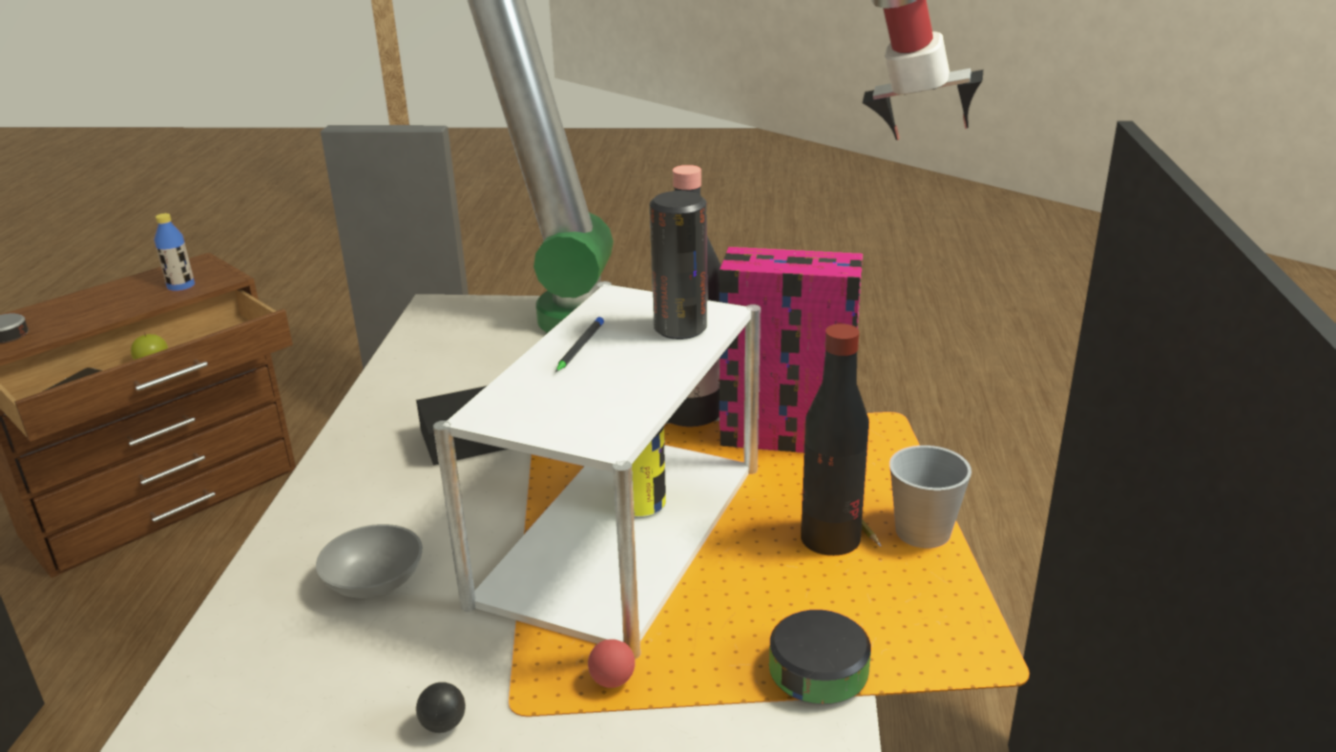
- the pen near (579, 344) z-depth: 103.7 centimeters
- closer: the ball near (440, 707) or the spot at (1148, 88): The ball near (440, 707)
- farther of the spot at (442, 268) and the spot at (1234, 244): The spot at (442, 268)
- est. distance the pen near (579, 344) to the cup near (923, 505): 36.2 centimeters
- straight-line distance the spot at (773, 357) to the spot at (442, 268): 167.4 centimeters
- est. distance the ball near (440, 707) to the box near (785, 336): 52.6 centimeters
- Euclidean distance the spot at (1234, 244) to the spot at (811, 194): 359.6 centimeters
